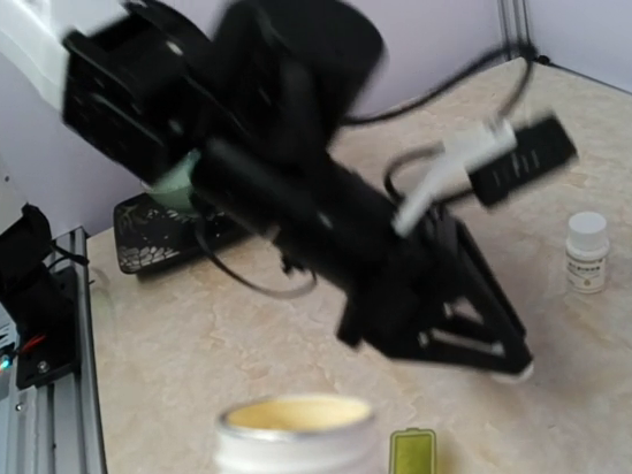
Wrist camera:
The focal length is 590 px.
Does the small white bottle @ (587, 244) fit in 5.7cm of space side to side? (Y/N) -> Y
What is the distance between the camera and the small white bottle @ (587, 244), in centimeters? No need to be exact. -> Around 41cm
